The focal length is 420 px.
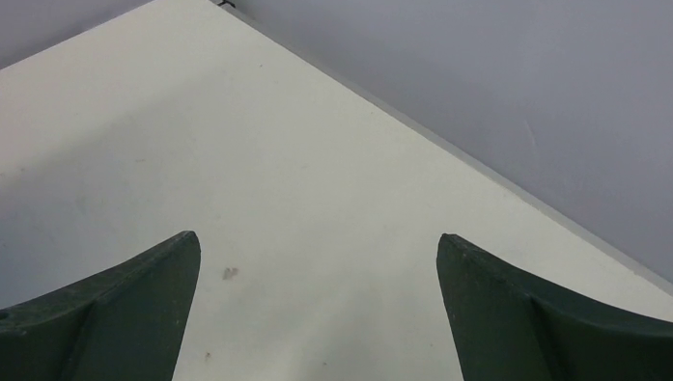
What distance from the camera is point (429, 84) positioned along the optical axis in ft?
1.22

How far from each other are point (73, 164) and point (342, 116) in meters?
0.23

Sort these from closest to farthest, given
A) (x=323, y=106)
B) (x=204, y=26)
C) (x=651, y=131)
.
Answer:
(x=651, y=131) → (x=323, y=106) → (x=204, y=26)

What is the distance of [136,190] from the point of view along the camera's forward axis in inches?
12.79

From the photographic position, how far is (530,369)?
85 millimetres

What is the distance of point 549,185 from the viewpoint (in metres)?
0.33

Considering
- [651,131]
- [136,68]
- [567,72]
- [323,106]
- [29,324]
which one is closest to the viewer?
[29,324]

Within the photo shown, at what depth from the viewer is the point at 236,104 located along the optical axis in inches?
14.91

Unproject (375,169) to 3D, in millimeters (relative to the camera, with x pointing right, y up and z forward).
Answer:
(29, 16, 322)

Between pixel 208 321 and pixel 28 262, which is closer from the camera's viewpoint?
pixel 208 321

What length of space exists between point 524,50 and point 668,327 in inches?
10.14

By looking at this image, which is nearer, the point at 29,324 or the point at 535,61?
the point at 29,324

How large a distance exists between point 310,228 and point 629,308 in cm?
19.8

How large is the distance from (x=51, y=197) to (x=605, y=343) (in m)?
0.38

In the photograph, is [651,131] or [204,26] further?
[204,26]

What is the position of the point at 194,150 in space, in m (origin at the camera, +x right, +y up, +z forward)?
(-0.118, 0.033, 0.346)

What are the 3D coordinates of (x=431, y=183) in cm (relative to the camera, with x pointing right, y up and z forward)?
(6.9, 0.5, 30.9)

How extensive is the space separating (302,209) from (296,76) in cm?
15.6

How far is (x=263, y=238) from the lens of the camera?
0.29 metres

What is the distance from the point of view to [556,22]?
0.26 metres

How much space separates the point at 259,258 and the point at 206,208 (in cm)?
6.1

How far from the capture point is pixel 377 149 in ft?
1.10

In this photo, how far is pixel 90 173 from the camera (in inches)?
13.38
